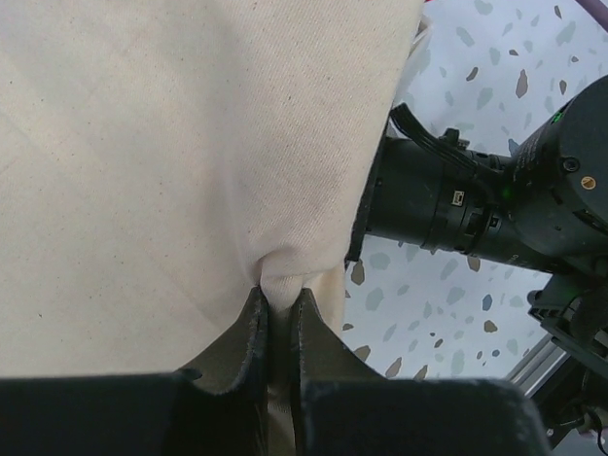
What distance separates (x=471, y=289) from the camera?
334 mm

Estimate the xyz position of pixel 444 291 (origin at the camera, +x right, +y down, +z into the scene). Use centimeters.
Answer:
(12.0, 5.4, 32.3)

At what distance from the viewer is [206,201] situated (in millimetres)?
182

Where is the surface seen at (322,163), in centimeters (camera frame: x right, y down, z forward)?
(0.6, -2.0, 12.0)

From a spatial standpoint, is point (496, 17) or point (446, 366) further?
point (446, 366)

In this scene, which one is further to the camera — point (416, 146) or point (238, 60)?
point (416, 146)

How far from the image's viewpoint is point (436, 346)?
0.331 metres

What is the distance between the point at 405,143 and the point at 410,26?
0.257ft

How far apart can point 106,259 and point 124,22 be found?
0.113 metres

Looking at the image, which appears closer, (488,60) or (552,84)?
(488,60)

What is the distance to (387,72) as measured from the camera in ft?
0.400

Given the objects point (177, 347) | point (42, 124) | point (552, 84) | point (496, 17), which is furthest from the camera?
point (552, 84)

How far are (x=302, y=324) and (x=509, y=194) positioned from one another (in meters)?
0.119

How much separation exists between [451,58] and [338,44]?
0.209m

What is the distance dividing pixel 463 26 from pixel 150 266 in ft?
0.911

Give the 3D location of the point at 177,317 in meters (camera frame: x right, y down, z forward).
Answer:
(-0.068, 0.048, 0.203)

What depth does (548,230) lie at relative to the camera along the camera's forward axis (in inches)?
5.70

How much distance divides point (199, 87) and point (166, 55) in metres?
0.023

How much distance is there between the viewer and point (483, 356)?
355mm

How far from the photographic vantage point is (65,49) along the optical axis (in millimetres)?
175

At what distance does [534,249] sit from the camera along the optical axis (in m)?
0.171

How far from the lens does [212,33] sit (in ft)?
0.485

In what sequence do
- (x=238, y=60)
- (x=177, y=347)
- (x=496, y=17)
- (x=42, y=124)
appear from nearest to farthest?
(x=238, y=60) → (x=42, y=124) → (x=177, y=347) → (x=496, y=17)
